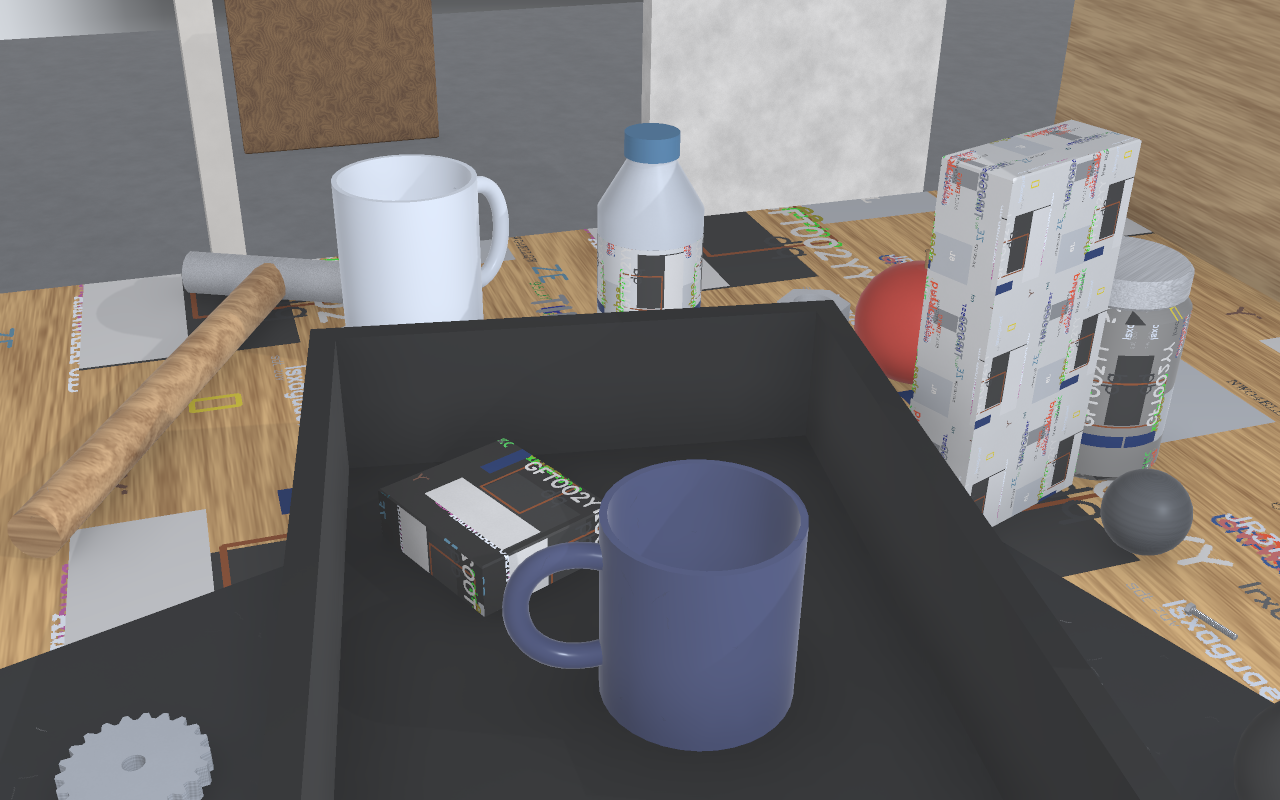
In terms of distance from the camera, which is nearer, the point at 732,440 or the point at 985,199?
the point at 985,199

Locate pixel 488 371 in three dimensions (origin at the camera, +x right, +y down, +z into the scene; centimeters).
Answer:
(-7.4, -1.4, 65.4)

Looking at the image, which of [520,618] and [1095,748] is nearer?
[1095,748]

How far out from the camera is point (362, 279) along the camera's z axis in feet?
2.427

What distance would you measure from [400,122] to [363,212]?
9.552 ft

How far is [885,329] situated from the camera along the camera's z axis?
728mm

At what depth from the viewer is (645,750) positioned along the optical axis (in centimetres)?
49.6

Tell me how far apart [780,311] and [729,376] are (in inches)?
1.66

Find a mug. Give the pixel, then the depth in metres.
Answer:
(684, 624), 0.469 metres

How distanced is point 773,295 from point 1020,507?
271 millimetres

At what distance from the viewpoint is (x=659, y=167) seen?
708 millimetres

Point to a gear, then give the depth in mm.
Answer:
(138, 762), 484 mm

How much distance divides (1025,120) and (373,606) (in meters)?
3.558

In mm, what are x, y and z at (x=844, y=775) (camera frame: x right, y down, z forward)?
(75, 137, 487)

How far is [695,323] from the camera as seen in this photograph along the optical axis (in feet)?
2.165

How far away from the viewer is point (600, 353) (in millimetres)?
659

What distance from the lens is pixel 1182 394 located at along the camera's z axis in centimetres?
75.6

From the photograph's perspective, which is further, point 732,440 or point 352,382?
point 732,440

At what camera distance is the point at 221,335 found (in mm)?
754
